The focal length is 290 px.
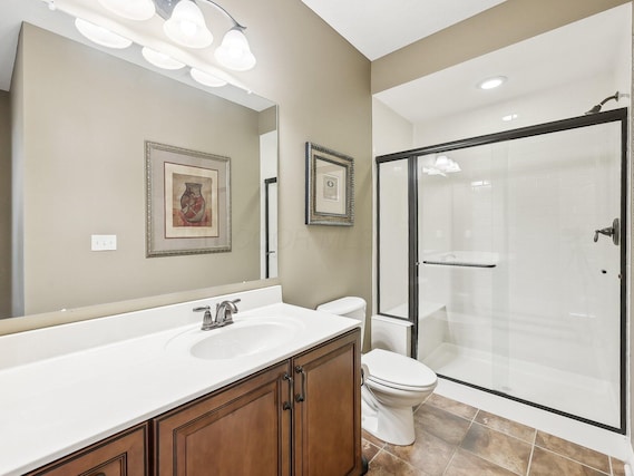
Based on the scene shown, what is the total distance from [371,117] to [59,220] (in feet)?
7.36

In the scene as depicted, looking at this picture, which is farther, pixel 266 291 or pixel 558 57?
pixel 558 57

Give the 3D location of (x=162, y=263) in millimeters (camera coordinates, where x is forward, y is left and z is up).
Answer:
(1194, 648, -107)

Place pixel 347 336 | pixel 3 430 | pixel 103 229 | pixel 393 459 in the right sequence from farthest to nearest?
pixel 393 459
pixel 347 336
pixel 103 229
pixel 3 430

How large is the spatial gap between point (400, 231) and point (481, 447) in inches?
57.9

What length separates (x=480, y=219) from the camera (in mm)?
2418

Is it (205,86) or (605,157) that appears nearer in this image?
(205,86)

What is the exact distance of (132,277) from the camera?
1105mm

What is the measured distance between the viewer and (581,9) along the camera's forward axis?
1682 mm

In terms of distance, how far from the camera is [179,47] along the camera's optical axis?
4.09 ft

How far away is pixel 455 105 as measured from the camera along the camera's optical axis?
8.71 ft

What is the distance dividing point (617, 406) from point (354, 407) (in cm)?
158

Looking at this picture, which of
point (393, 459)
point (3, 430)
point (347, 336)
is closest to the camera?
point (3, 430)

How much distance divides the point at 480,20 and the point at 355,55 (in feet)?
2.74

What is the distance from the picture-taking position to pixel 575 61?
6.67 ft

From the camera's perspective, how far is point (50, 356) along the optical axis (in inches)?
35.5

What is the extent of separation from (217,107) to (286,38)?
72cm

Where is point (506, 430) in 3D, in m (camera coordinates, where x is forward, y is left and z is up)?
(1.83, -1.13, -1.16)

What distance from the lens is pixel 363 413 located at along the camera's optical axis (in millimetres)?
1941

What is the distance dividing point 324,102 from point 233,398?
1847 millimetres

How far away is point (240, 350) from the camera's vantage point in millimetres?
1275

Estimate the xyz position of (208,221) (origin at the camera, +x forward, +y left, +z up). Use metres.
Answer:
(1.37, 0.51, 0.08)

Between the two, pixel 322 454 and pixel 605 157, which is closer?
pixel 322 454
